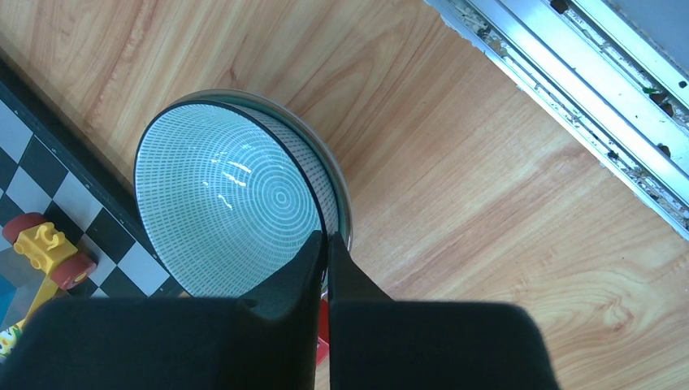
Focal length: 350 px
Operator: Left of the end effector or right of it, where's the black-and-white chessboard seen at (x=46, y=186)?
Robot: left
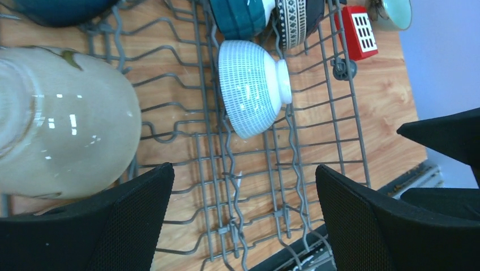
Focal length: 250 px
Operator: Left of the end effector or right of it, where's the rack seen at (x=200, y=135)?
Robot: left
